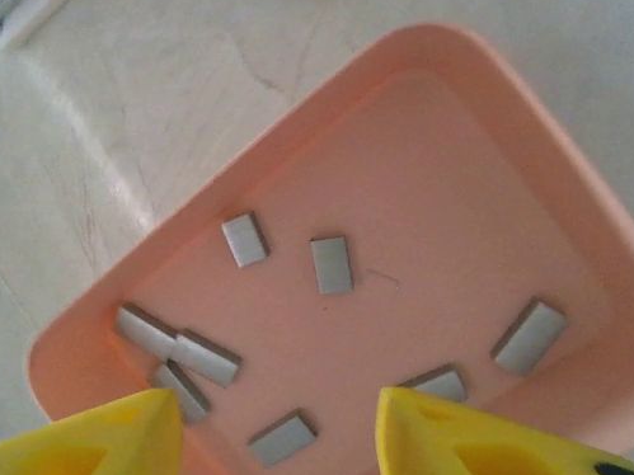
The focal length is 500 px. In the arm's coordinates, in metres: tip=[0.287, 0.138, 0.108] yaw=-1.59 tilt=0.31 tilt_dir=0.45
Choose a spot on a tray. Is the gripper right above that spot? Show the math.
Tray: at (465, 201)
Spot straight below the gripper: (312, 275)
Offset right in the picture ≈ 0.053 m
Offset up in the picture ≈ 0.028 m
Picture right, in the arm's axes = (cos(yaw), sin(yaw)) = (cos(-1.59), sin(-1.59)) = (-0.019, -1.000)
Picture up, in the arm's axes = (-sin(yaw), cos(yaw)) = (1.000, -0.019)
Move = offset right × picture right + offset up × picture up = 0.053 × (-0.019, -1.000) + 0.028 × (1.000, -0.019) = (0.027, -0.054) m
Goal = tip + move = (0.287, 0.138) + (0.027, -0.054) = (0.314, 0.084) m
Length of the move = √(0.027² + (-0.054)²) = 0.060 m
Lined up (within 0.02 m)? 0.060 ≥ 0.02, so no
